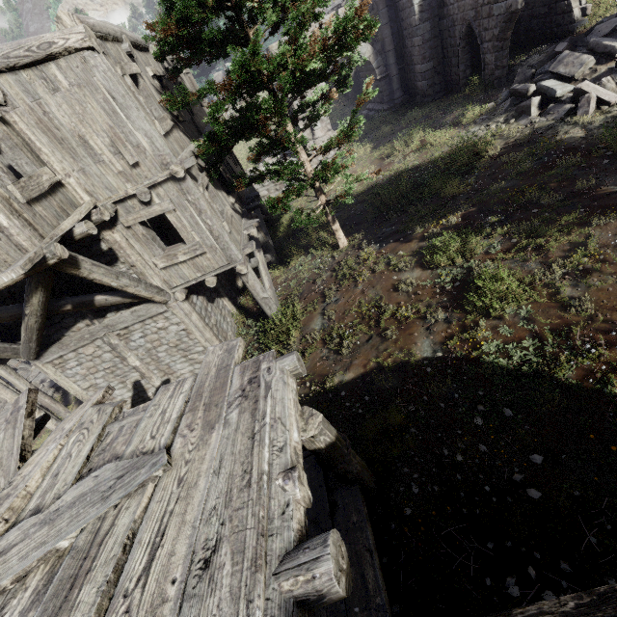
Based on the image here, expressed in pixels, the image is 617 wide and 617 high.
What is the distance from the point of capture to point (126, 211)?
7.63 m

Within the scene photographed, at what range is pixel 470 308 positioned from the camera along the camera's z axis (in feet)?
22.4

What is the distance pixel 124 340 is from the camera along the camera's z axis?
9602mm

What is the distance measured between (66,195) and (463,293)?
9.25 m

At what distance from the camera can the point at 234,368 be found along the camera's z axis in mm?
3475

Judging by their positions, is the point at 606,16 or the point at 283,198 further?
the point at 606,16

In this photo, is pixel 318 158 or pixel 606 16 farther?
pixel 318 158

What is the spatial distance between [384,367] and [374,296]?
2508 millimetres

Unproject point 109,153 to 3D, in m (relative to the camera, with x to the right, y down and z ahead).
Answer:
(-4.42, -3.43, 6.84)

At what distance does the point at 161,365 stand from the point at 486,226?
10.8 metres

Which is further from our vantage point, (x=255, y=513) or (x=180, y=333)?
(x=180, y=333)

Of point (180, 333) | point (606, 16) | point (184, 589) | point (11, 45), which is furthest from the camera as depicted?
point (606, 16)

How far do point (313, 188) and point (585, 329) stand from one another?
7.27m

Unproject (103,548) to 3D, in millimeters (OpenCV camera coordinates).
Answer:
(-1363, 1594, 2053)

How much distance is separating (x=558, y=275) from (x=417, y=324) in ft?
9.31

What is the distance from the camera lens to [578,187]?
7.50 meters

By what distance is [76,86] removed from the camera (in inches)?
243

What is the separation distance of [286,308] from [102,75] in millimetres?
7518

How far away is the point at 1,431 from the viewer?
3891 mm

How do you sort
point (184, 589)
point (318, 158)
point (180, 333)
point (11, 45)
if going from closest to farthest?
point (184, 589)
point (11, 45)
point (180, 333)
point (318, 158)

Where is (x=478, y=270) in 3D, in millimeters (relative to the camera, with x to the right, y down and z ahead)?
(3992, -893, 7238)

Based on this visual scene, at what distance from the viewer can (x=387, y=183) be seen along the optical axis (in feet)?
44.8

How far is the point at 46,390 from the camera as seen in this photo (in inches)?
637
